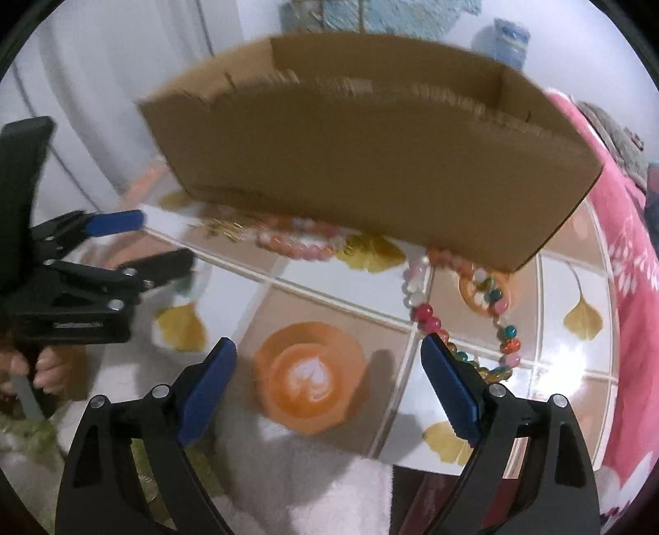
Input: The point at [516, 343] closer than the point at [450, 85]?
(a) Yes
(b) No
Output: (a)
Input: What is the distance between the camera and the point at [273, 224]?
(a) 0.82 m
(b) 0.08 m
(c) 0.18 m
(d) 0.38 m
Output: (c)
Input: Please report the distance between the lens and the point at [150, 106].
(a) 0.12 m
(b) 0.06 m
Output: (a)
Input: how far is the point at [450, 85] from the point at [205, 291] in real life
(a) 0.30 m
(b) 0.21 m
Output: (a)
